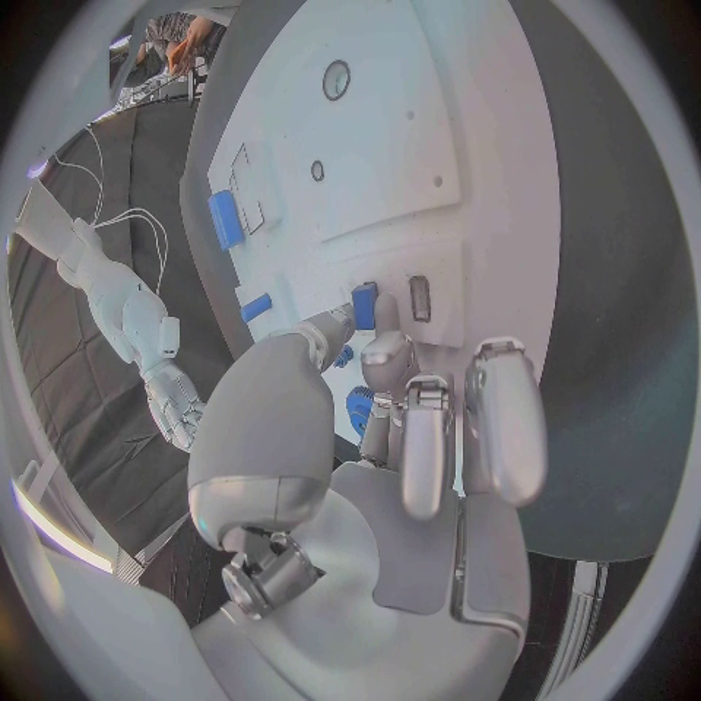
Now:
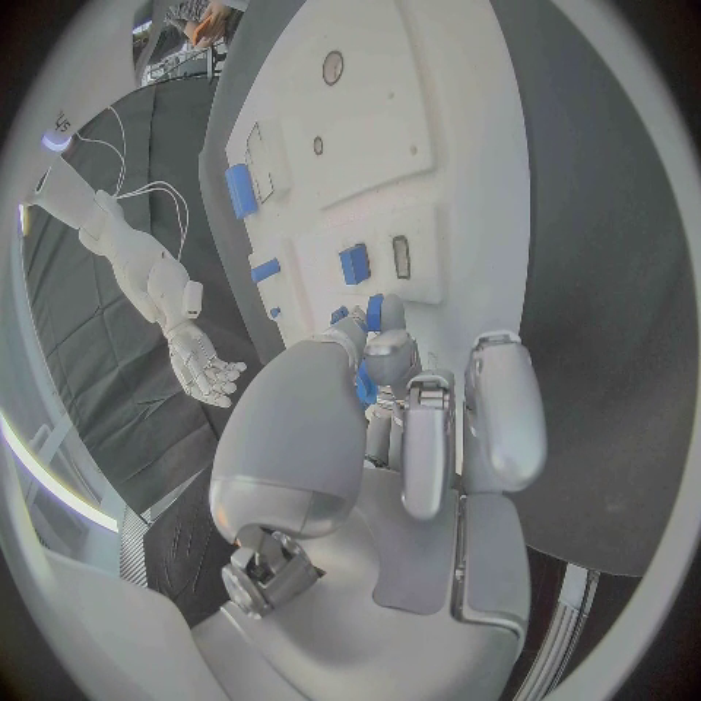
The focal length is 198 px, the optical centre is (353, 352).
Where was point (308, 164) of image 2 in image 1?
[305, 191]
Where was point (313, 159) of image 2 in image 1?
[311, 186]
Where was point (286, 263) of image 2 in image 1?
[280, 300]
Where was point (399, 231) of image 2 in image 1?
[418, 270]
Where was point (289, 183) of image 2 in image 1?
[282, 212]
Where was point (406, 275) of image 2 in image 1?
[425, 317]
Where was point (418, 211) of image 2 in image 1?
[441, 249]
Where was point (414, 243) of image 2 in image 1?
[435, 283]
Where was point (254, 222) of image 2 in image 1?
[241, 254]
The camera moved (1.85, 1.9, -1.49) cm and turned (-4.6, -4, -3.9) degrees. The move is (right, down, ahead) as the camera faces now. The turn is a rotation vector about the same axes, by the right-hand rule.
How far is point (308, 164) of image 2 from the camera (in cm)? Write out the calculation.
Same point in image 1: (305, 191)
Lens distortion: too large to triangulate
Depth ≈ 13.9 cm
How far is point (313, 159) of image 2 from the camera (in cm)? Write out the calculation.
Same point in image 1: (311, 186)
Lens distortion: too large to triangulate
Depth ≈ 13.3 cm
